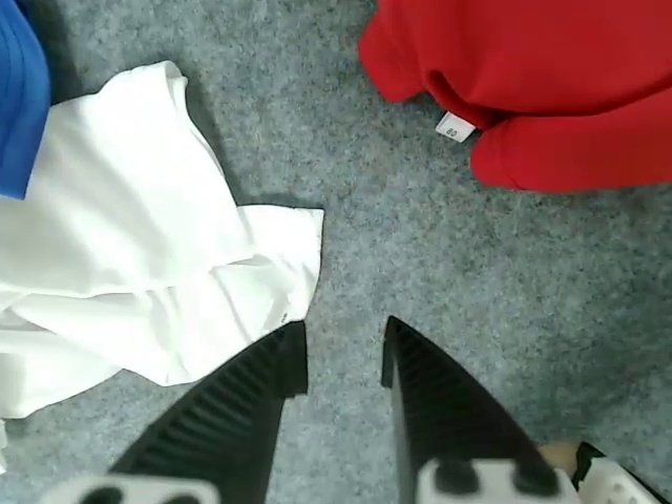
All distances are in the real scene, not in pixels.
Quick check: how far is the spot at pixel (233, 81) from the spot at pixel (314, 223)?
6.8 cm
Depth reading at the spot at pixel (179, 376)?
21.7 cm
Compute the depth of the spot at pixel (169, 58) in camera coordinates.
19.9 cm
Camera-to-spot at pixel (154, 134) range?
19.4 cm
